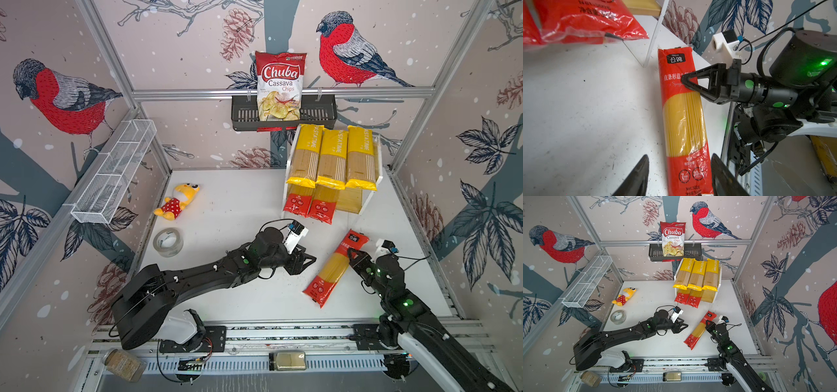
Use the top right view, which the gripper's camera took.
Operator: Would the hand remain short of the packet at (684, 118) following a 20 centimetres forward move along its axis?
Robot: no
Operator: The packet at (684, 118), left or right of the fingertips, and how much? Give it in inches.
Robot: About 0.5 inches to the right.
